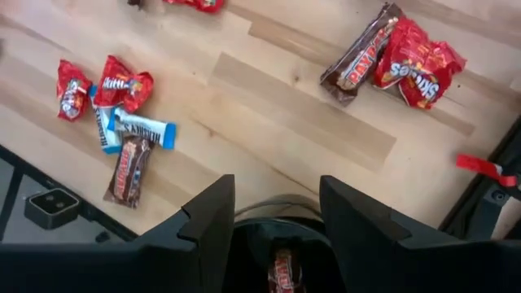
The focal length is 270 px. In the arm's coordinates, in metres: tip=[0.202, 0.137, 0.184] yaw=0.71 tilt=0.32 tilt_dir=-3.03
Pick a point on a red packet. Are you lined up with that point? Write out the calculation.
Red packet: pixel (73, 85)
Where the gripper would land: (315, 130)
Gap right in the image ≈ -0.312 m
Gap up in the image ≈ 0.052 m
Image right, in the arm's axes = (cos(yaw), sin(yaw)) = (cos(0.71), sin(0.71)) = (0.758, 0.652)
Image up, in the arm's axes = (-sin(yaw), cos(yaw)) = (-0.652, 0.758)
Move = gap right · image right + gap up · image up = -0.312 · (0.758, 0.652) + 0.052 · (-0.652, 0.758) = (-0.270, -0.164) m
Goal = tip + move = (0.202, 0.137) + (-0.270, -0.164) = (-0.068, -0.027) m
Distance to move = √((-0.270)² + (-0.164)²) = 0.316 m
Lined up (within 0.02 m)? 0.316 ≥ 0.02, so no
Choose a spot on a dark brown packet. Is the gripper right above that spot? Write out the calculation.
Dark brown packet: pixel (124, 190)
Where the gripper would land: (315, 130)
Gap right in the image ≈ -0.236 m
Gap up in the image ≈ -0.083 m
Image right, in the arm's axes = (cos(yaw), sin(yaw)) = (cos(0.71), sin(0.71)) = (0.758, 0.652)
Image up, in the arm's axes = (-sin(yaw), cos(yaw)) = (-0.652, 0.758)
Move = gap right · image right + gap up · image up = -0.236 · (0.758, 0.652) + (-0.083) · (-0.652, 0.758) = (-0.125, -0.217) m
Goal = tip + move = (0.202, 0.137) + (-0.125, -0.217) = (0.077, -0.080) m
Distance to move = √((-0.125)² + (-0.217)²) = 0.250 m
Lined up (within 0.02 m)? 0.250 ≥ 0.02, so no
